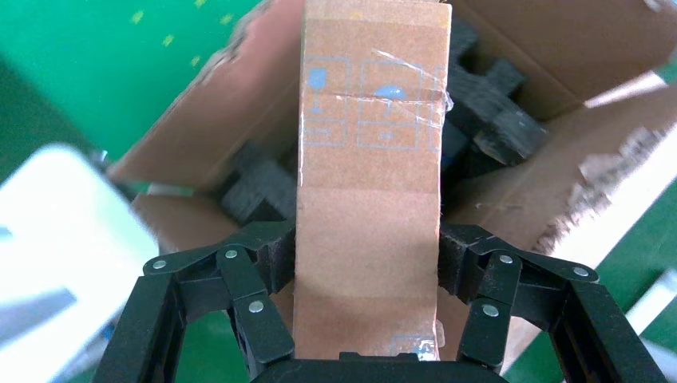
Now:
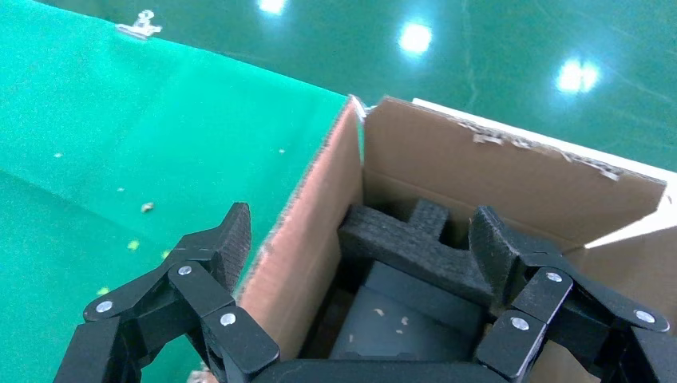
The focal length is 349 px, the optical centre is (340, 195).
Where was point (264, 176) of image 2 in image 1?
out of view
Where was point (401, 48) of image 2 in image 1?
out of view
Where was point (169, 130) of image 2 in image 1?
out of view
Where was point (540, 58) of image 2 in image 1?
out of view
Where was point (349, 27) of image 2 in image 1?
out of view
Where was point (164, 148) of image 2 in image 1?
out of view
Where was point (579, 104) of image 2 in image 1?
out of view
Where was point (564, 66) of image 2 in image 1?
out of view
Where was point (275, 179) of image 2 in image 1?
out of view
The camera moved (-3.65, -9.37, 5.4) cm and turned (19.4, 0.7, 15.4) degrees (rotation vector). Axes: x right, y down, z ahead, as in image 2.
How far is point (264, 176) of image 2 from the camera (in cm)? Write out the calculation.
Match in image 1: out of view, so can't triangulate
Depth by eye: about 51.5 cm
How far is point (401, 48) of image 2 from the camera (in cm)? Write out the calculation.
Match in image 1: out of view, so can't triangulate
Depth by eye: about 56.7 cm
